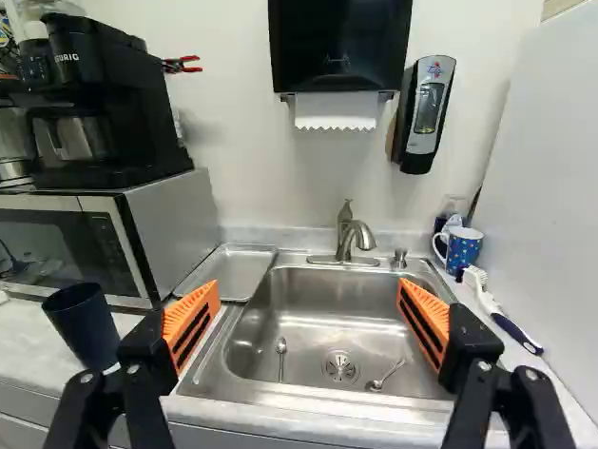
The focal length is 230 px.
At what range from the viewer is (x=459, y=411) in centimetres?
8.1

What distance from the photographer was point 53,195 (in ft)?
1.523

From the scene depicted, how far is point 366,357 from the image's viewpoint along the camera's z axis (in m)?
0.644

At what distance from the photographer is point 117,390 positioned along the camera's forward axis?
100mm

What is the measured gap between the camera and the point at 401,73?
482 mm

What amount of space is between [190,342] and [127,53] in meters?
0.630

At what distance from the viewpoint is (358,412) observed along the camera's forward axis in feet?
1.155

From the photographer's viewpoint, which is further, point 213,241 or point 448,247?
point 213,241

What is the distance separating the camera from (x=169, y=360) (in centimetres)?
11.7

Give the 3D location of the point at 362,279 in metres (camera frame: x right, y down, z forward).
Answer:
(0.199, 0.172, 0.694)

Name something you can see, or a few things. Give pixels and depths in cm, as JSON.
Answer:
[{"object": "blue dotted mug", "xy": [463, 248], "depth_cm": 63.7}, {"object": "coffee maker", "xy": [103, 101], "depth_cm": 50.6}, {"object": "dark blue tumbler", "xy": [84, 325], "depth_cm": 39.0}, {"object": "metal tray", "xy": [227, 271], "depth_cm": 72.6}, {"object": "faucet", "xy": [352, 235], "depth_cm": 67.7}, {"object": "brush", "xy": [497, 310], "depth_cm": 52.4}]

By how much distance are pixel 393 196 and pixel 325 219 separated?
0.238m

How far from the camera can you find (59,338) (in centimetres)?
50.5

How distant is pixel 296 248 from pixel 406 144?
0.489 m

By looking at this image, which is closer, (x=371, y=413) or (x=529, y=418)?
(x=529, y=418)

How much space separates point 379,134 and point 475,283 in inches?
19.89

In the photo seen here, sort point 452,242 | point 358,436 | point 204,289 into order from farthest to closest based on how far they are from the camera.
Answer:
1. point 452,242
2. point 358,436
3. point 204,289

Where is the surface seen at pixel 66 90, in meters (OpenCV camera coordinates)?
(-0.457, -0.262, 0.451)
